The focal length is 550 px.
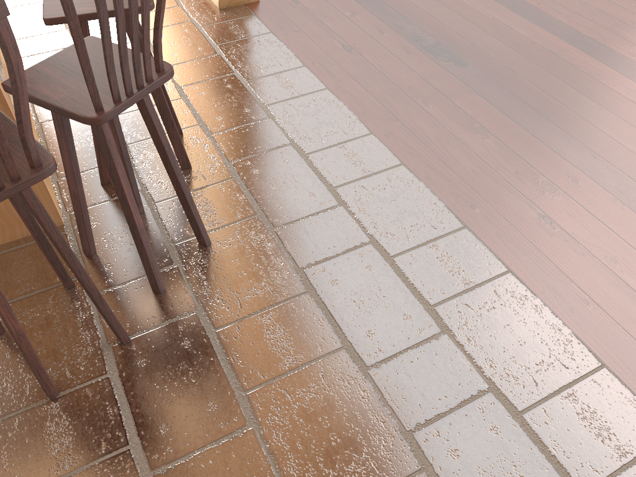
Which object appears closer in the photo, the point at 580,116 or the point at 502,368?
the point at 502,368

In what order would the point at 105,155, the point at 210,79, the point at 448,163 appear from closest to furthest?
the point at 105,155 → the point at 448,163 → the point at 210,79

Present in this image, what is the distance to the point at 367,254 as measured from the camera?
243 cm

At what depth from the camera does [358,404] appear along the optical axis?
6.37 ft

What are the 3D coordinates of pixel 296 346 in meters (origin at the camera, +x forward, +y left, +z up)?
(2.10, 0.08, -0.41)

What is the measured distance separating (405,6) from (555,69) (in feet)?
4.10

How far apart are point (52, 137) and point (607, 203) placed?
9.50ft

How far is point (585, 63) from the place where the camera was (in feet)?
11.7

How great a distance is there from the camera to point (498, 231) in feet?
8.29

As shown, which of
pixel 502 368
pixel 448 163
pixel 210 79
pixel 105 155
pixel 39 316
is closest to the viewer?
pixel 105 155

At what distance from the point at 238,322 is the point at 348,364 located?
0.47 m

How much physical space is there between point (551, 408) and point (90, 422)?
160 centimetres

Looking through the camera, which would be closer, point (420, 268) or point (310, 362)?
point (310, 362)

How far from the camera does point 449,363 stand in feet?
6.74

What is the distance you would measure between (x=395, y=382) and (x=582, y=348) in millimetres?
744

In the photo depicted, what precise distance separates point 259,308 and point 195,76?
186cm

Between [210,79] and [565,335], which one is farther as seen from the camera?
[210,79]

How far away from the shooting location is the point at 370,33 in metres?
3.85

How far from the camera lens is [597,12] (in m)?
4.09

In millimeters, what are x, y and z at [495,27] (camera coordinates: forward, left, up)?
(3920, -1262, 1501)

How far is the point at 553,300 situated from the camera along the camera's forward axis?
226cm

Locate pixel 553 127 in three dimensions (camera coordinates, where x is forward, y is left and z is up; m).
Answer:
(3.09, -1.32, 0.63)

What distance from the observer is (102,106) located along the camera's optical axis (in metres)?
1.68
